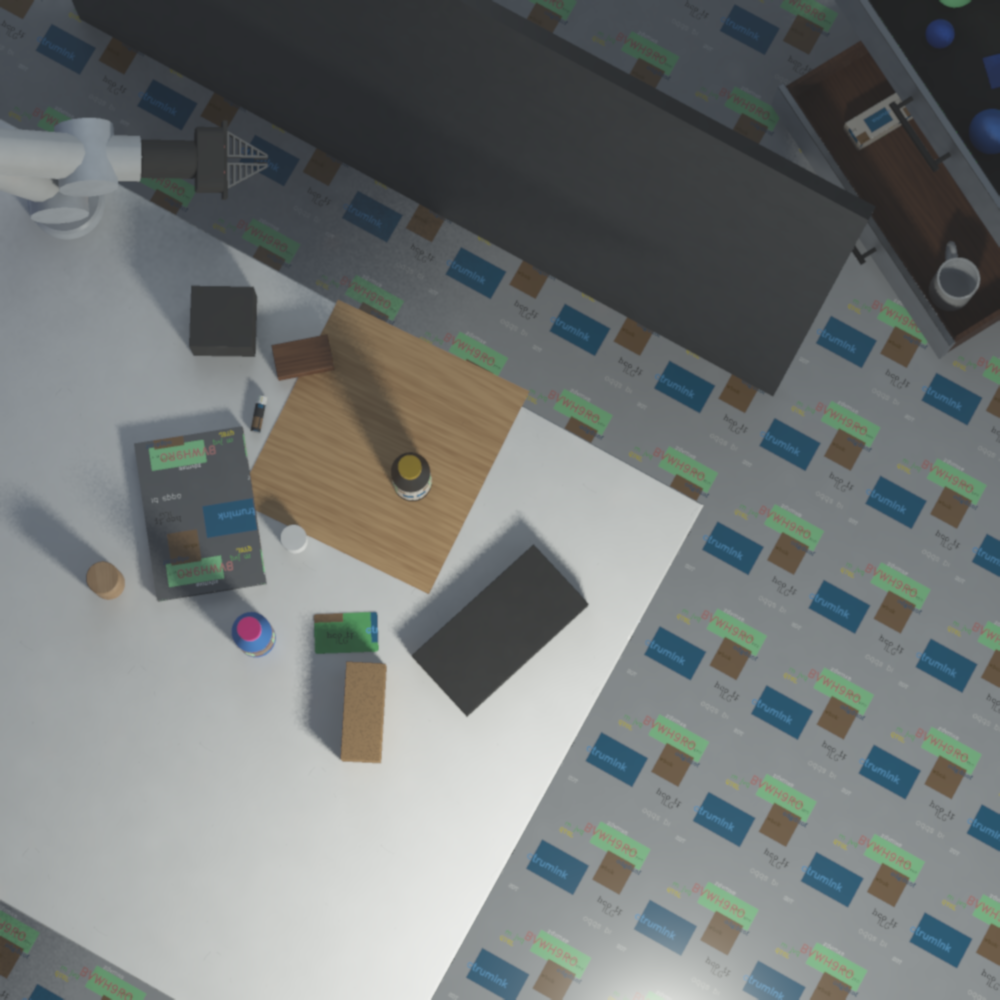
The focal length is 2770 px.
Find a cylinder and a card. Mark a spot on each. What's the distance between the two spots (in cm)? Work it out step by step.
Cylinder: pixel (105, 580), depth ~ 365.8 cm
Card: pixel (346, 632), depth ~ 371.3 cm
Gap across the image ~ 32.3 cm
Depth gap = 371.3 - 365.8 = 5.5 cm
Distance = sqrt(gap across the image**2 + depth gap**2) = sqrt(32.3**2 + 5.5**2) = 32.8 cm
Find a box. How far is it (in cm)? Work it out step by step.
Pixel: (363, 712)
Opposite edges: (360, 762), (366, 662)
Size in pixels = sqrt((366 - 360)**2 + (762 - 662)**2) = 100 px
Physical size ~ 13.2 cm
Depth = focal length * physical size / size in pixels = 2770 * 13.2 / 100 = 365.6 cm
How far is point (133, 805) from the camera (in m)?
3.676
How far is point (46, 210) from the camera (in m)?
3.669
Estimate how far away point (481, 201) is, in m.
4.378
